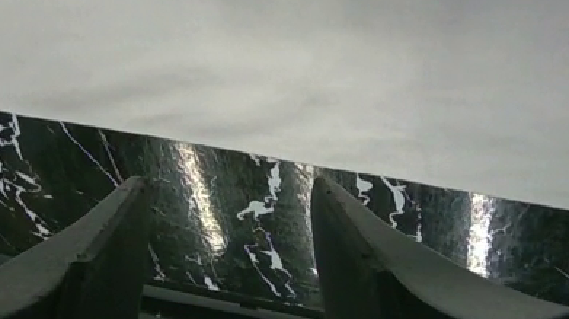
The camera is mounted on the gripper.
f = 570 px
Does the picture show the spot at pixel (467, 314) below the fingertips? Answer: Yes
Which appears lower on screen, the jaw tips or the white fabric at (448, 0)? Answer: The jaw tips
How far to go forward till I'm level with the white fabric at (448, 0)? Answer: 5.9 cm
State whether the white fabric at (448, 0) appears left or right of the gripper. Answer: Right
